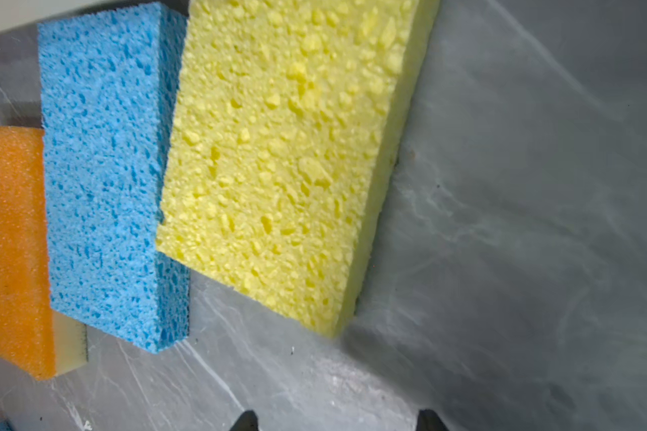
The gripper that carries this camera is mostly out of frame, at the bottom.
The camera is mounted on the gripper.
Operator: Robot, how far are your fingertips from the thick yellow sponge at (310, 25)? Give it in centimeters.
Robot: 10.6 cm
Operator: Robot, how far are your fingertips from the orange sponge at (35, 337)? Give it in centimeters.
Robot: 16.4 cm
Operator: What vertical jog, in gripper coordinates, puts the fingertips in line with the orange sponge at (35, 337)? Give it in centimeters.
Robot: 2.9 cm down
